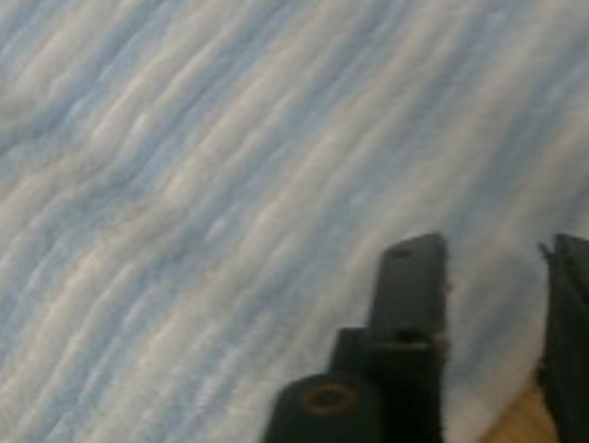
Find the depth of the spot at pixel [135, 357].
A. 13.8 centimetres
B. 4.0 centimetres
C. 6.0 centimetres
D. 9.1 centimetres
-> A
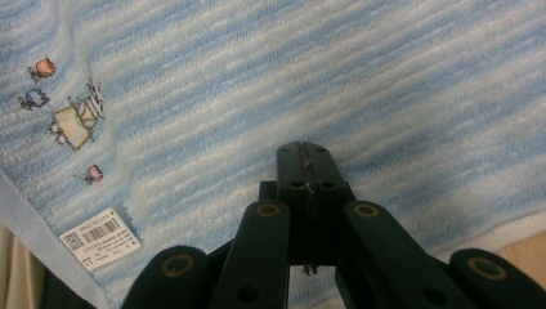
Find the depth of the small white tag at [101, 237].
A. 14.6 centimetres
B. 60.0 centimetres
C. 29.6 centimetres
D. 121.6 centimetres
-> A
